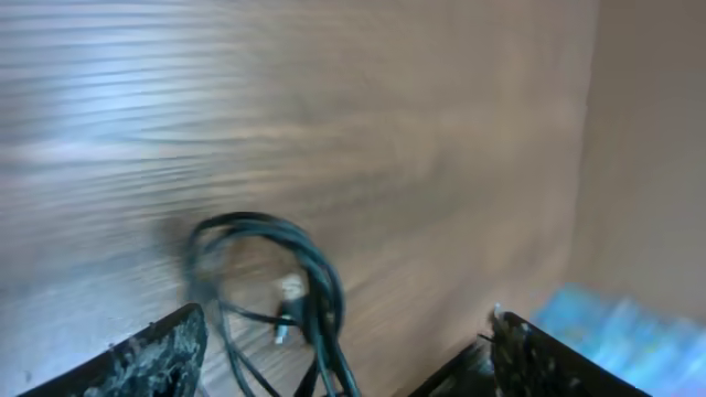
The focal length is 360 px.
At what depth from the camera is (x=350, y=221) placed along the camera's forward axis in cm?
34.9

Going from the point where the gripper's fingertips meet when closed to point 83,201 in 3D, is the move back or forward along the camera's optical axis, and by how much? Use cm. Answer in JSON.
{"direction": "forward", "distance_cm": 11.2}

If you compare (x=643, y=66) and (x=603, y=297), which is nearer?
(x=643, y=66)

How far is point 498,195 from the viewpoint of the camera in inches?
21.39

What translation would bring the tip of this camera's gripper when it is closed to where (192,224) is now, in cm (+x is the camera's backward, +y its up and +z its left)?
(-15.5, 1.6, 11.2)

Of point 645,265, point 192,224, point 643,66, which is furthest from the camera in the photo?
point 645,265

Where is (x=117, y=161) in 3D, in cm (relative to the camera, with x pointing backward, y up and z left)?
(-21.5, 2.3, 14.3)

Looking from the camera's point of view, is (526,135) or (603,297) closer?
(526,135)

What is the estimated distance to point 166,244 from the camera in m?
0.241

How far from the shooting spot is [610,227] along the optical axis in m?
0.757

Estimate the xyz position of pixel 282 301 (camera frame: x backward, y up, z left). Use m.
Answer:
(-0.312, -0.089, 0.062)

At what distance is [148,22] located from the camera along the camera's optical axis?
21.3 centimetres

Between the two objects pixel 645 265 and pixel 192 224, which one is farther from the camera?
pixel 645 265

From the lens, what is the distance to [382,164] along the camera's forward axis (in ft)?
1.200

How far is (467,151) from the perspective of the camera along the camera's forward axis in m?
0.468

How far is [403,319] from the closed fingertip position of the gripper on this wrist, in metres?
0.362

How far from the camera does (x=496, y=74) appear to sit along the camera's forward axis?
48.6 cm

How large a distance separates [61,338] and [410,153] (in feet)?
1.072

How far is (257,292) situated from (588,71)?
772 mm

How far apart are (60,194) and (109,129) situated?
0.045 meters

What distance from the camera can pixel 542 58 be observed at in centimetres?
57.0

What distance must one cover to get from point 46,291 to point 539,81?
2.145 feet

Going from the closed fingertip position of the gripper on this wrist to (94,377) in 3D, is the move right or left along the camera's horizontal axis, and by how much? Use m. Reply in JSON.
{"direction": "left", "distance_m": 0.041}

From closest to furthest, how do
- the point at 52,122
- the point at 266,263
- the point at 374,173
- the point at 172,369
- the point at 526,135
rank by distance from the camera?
the point at 172,369 < the point at 52,122 < the point at 266,263 < the point at 374,173 < the point at 526,135

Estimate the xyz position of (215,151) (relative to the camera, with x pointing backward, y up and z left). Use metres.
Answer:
(-0.253, 0.034, 0.098)

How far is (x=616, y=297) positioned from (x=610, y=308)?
3.1cm

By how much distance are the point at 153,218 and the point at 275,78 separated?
133 millimetres
